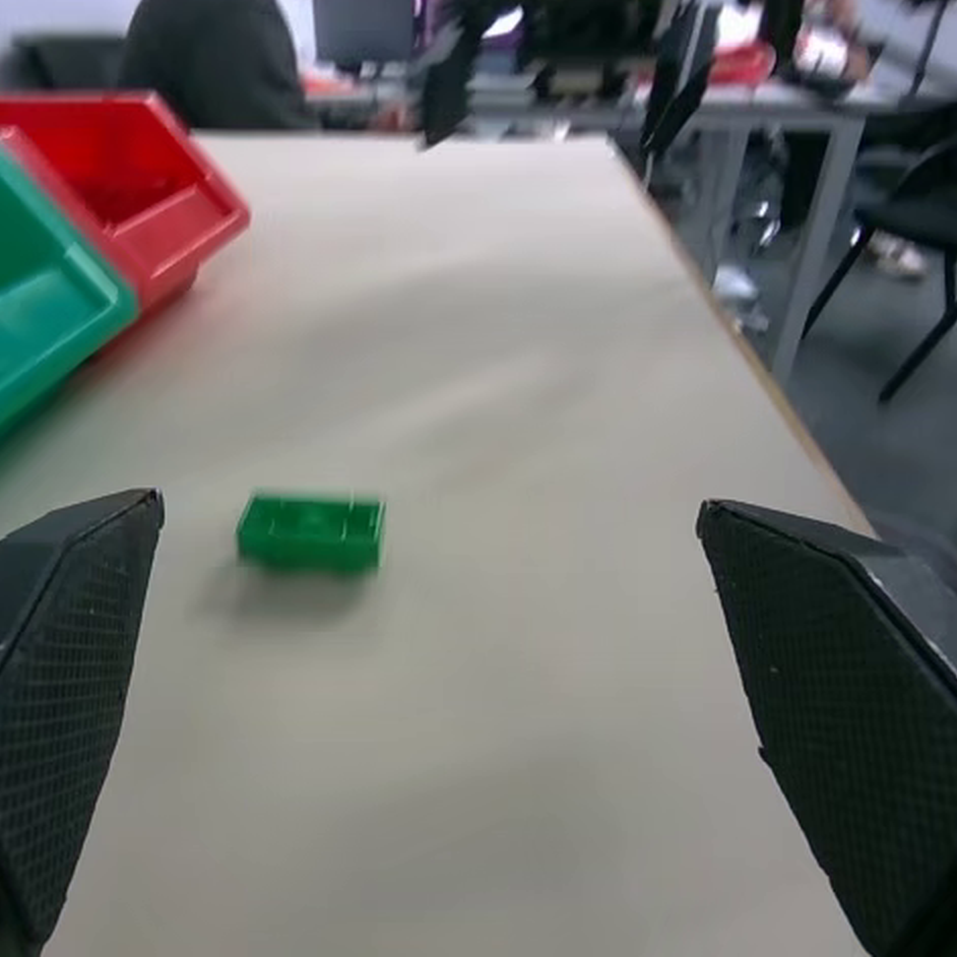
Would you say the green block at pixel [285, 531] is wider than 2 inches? no
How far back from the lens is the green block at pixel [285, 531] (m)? 0.185 meters
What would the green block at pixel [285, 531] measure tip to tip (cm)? 3.3 centimeters
